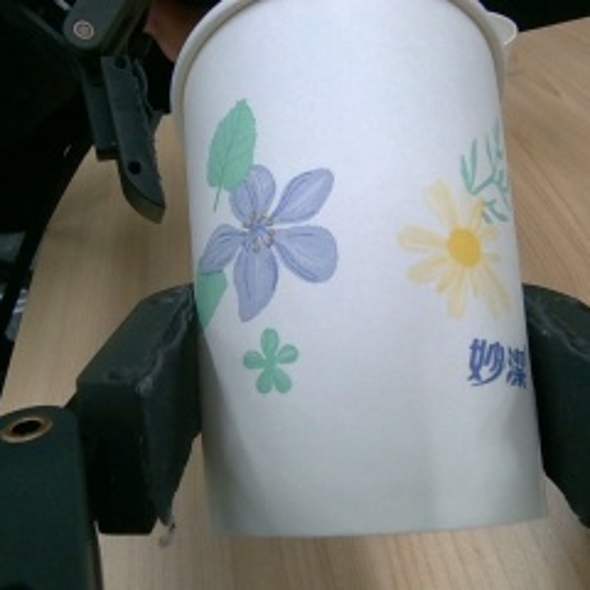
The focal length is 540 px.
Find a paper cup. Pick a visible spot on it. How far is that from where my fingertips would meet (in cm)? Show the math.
Where the fingertips would meet: pixel (353, 325), depth ≈ 11.2 cm
Paper cup: pixel (367, 387), depth ≈ 6.9 cm
Ahead = object depth - fingertip depth = 6.9 - 11.2 = -4.3 cm
Right of the fingertips ≈ -0.2 cm
Down from the fingertips ≈ 0.5 cm
Straight-line distance = √(ahead² + right² + down²) = √((-4.3)² + (-0.2)² + 0.5²) = 4.3 cm
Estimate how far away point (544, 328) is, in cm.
8.0
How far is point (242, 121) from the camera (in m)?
0.08
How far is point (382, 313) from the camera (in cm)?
7.0
